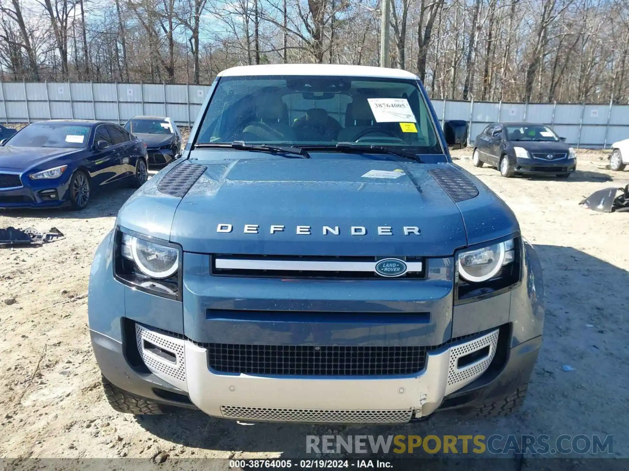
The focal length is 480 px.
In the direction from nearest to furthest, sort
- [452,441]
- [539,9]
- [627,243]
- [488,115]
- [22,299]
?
[452,441] → [22,299] → [627,243] → [488,115] → [539,9]

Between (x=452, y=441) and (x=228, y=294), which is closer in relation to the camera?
(x=228, y=294)

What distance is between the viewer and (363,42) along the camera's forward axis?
29.9 metres

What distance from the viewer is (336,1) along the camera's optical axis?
91.5 ft

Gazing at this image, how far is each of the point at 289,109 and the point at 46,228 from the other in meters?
5.81

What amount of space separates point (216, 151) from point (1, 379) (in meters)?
2.14

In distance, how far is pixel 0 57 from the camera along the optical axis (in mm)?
32562

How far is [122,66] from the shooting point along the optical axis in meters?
34.6

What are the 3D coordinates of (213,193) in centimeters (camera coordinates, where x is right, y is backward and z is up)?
(-48, -227, 20)

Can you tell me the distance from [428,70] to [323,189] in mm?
38012

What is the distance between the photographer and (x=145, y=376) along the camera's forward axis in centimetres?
215

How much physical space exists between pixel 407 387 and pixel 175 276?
107 centimetres

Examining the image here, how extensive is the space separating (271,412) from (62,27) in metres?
39.6

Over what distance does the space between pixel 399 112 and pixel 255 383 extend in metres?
2.32

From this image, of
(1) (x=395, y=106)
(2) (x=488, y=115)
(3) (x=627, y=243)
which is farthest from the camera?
(2) (x=488, y=115)

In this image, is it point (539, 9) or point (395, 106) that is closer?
point (395, 106)

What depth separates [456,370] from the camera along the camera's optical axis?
6.78 feet

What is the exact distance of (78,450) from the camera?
2602 mm

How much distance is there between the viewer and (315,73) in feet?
11.9

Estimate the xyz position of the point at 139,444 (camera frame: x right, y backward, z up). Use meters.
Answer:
(-0.97, -2.66, -1.16)

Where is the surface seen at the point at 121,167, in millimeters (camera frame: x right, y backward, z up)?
(-4033, -10023, 1415)

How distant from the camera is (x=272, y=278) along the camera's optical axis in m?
1.97

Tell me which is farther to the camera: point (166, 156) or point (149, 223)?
point (166, 156)
